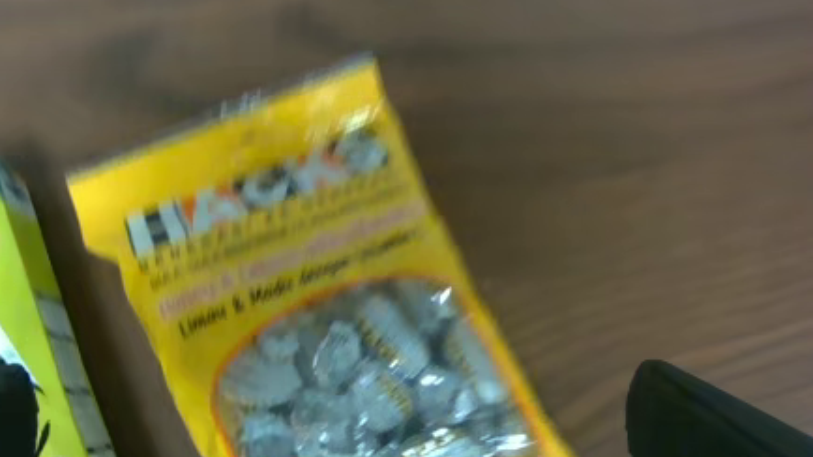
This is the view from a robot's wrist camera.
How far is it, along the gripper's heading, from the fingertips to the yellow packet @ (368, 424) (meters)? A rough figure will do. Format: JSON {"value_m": 0.06}
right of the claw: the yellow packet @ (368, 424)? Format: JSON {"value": true}
